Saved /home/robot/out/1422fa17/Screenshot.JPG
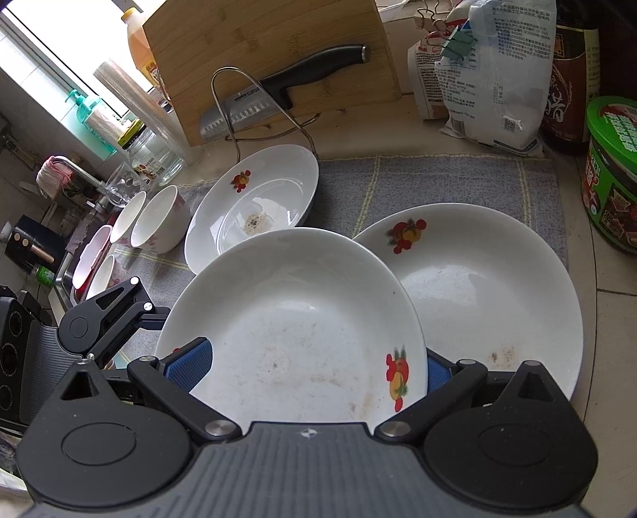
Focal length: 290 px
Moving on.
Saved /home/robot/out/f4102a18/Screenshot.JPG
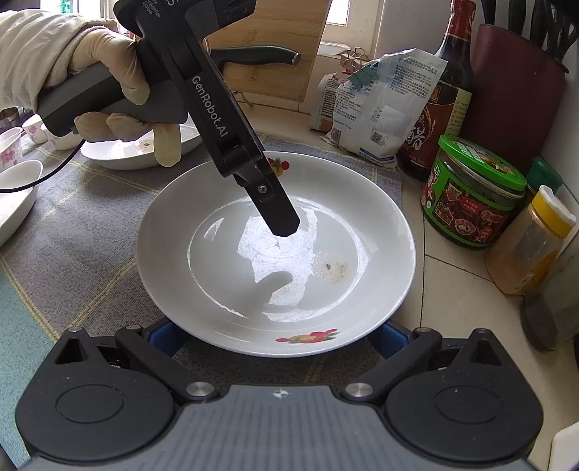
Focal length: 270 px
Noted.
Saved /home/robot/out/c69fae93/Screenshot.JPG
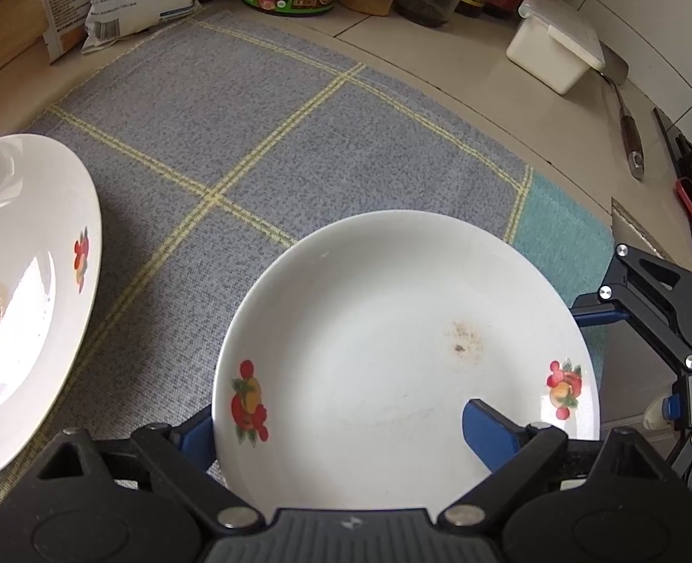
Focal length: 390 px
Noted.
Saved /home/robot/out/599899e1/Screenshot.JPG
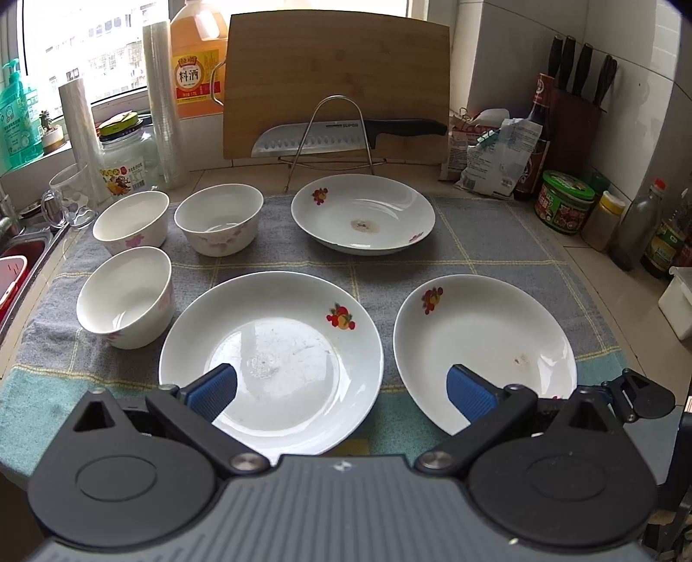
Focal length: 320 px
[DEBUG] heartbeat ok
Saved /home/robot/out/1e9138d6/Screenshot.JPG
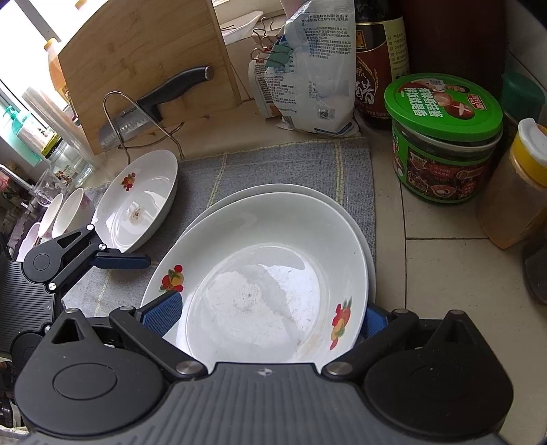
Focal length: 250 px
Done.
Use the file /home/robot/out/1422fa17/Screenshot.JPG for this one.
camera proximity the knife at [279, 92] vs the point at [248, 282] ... the point at [248, 282]
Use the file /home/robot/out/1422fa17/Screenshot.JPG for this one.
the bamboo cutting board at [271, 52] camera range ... 25.7 cm
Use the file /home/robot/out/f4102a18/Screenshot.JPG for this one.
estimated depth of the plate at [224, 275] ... 15.8 cm
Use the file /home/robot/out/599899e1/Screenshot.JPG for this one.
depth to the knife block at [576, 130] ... 41.5 cm
